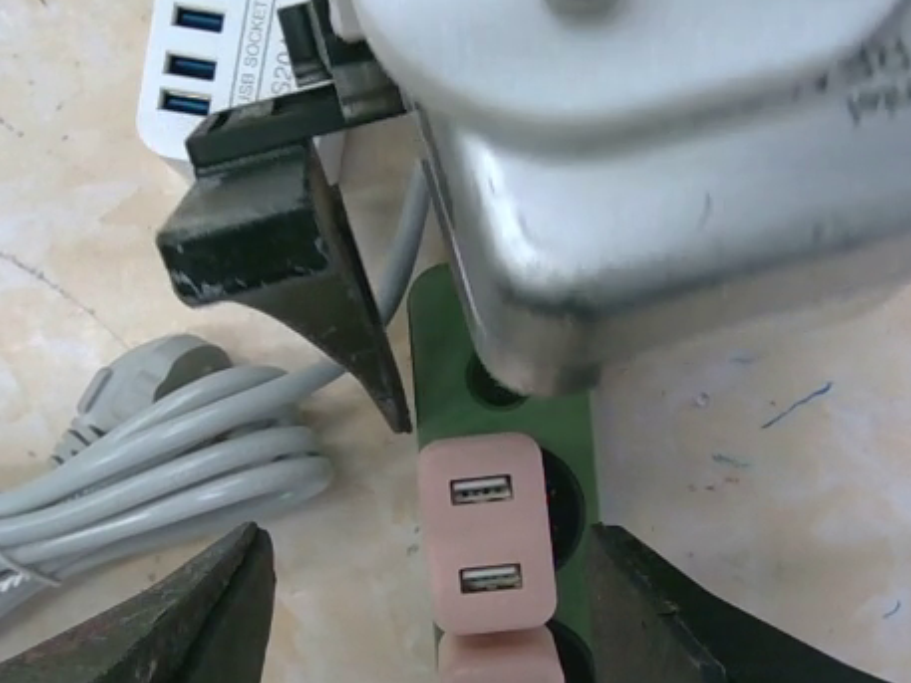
If the photo were rotated 180 degrees, which side of the white power strip at pixel (216, 60) would the green socket strip at pixel (463, 407) be on, right or left? left
In standard pixel coordinates, does the green socket strip at pixel (463, 407) have a larger x-coordinate than the white power strip at pixel (216, 60)? yes
With pixel rows counted downward from the top edge, which has the smaller row number, the white power strip at pixel (216, 60) or the green socket strip at pixel (463, 407)? the white power strip
